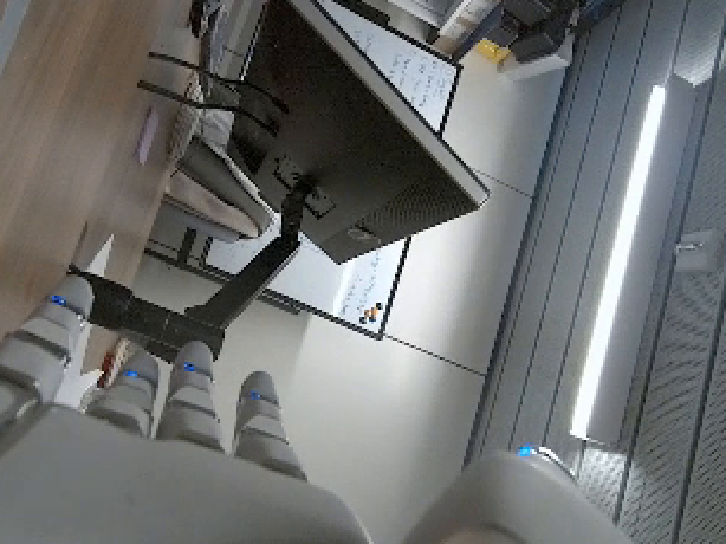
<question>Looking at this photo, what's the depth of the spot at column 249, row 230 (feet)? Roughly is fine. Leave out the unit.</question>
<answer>5</answer>
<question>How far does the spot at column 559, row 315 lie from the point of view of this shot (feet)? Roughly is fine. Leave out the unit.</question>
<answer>8</answer>
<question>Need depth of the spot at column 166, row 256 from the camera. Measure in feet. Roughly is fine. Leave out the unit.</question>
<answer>7</answer>
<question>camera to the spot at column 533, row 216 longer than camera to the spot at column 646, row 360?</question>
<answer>yes</answer>
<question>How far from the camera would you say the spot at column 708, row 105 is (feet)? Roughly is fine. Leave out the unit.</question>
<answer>7</answer>
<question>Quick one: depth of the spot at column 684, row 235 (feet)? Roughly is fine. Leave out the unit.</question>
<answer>6</answer>
